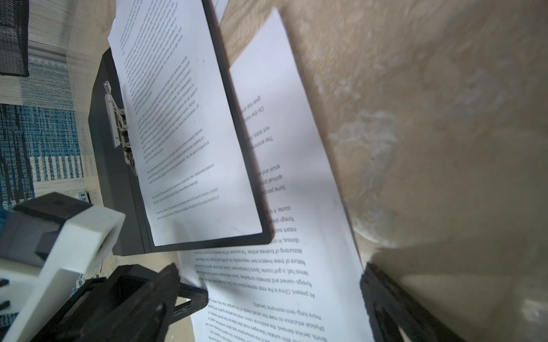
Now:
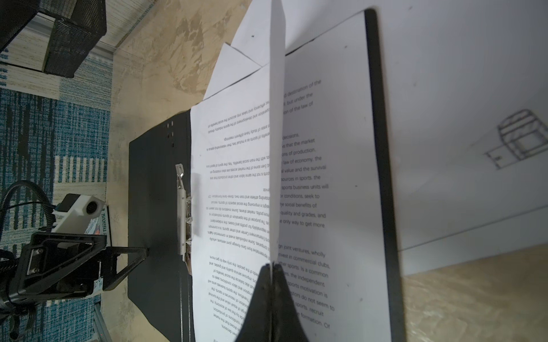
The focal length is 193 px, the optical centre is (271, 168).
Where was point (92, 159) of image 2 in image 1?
[67, 157]
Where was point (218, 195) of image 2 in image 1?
[134, 83]
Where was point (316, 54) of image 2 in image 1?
out of view
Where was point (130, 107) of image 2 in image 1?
[82, 85]
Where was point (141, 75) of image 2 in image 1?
[82, 49]
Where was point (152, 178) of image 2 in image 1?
[103, 126]
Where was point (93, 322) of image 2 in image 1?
hidden
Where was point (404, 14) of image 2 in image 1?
out of view
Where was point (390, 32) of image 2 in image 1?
out of view
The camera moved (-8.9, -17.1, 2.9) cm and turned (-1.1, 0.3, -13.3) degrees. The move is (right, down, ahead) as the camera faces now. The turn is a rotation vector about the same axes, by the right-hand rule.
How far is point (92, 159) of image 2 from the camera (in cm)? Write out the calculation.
Same point in image 1: (67, 157)
Lens distortion: small
With the camera's turn undone = (67, 157) rotated by (1.1, -0.3, 13.3) degrees = (73, 106)
Disparity in y = 106 − 159 = -53 px
Pixels from centre = 106 − 168 = -62 px
Depth = (focal length × move down − pixels from centre × move ahead) / disparity = (193 × (-17.1) − (-62) × 2.9) / (-53) = (-3300.3 − (-179.8)) / (-53) = -3120.5 / (-53) = 58.9 cm
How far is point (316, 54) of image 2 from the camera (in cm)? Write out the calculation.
Same point in image 1: out of view, so can't triangulate
Depth ≈ 14.3 cm
